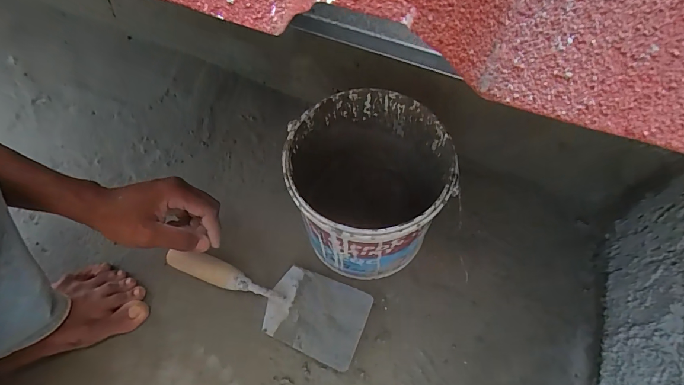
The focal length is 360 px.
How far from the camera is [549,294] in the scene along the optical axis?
1.564 ft

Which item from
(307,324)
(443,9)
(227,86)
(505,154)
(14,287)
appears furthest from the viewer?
(227,86)

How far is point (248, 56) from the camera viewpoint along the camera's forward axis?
57.8 centimetres

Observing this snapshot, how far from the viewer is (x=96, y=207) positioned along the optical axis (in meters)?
0.369

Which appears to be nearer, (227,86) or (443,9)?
(443,9)

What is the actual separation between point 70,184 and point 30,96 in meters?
0.436

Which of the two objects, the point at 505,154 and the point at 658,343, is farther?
the point at 505,154

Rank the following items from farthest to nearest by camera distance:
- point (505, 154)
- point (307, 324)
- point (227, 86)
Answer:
point (227, 86) → point (505, 154) → point (307, 324)

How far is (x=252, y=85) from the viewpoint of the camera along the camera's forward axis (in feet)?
2.158

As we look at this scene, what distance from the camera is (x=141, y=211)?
377 mm

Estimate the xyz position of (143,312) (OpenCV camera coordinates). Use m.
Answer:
(-0.270, 0.163, 0.489)

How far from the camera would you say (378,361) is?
1.509 feet

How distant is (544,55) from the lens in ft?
0.379

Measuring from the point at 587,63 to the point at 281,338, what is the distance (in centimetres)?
45.0

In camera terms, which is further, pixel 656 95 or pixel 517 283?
pixel 517 283

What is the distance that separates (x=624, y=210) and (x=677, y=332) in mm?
191

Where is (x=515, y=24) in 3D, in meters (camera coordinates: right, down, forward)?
(0.056, -0.054, 0.116)

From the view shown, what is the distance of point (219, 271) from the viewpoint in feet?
1.568

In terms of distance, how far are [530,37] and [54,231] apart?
2.136 ft

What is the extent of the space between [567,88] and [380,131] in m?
0.365

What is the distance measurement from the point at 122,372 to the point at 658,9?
60.3 cm

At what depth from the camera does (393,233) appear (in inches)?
13.58

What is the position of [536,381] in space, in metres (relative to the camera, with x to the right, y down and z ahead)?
(0.238, 0.231, 0.440)
